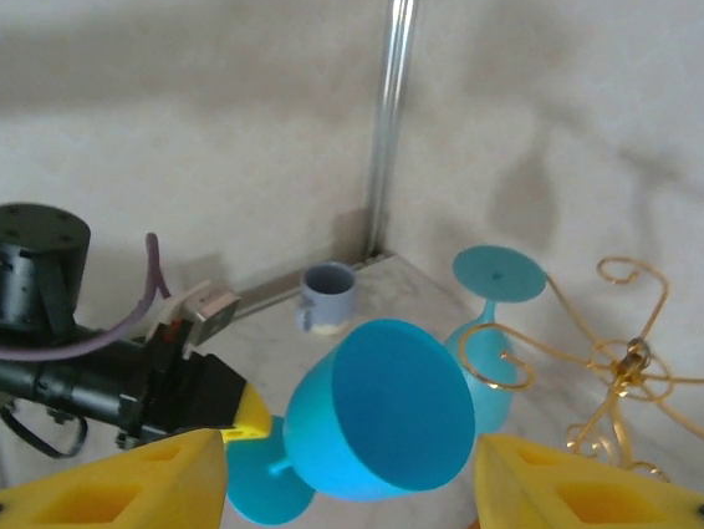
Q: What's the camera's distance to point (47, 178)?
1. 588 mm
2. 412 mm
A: 1
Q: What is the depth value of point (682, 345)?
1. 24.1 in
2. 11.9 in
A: 1
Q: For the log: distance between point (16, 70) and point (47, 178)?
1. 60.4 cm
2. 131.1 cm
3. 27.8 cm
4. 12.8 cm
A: 4
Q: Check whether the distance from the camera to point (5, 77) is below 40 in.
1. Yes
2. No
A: 1
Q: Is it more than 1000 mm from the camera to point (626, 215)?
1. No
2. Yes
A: 1
